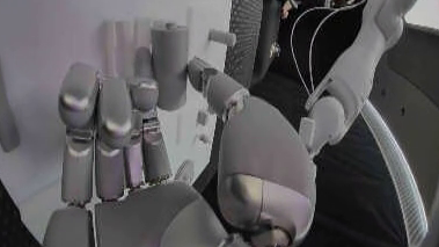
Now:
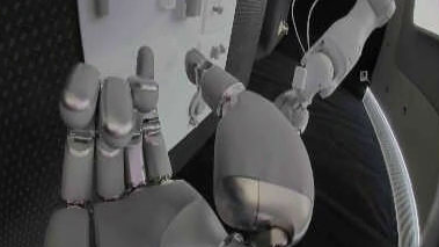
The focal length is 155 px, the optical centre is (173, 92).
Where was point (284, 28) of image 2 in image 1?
[275, 49]
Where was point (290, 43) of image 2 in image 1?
[281, 61]
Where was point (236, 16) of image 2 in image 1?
[228, 60]
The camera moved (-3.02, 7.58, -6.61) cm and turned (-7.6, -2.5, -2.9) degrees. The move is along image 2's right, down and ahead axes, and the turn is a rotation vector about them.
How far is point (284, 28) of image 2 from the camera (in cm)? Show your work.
Match in image 1: (275, 49)
Lens distortion: too large to triangulate
Depth by eye ≈ 145.3 cm
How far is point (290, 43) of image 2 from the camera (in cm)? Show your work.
Match in image 1: (281, 61)
Lens distortion: too large to triangulate
Depth by eye ≈ 226.8 cm
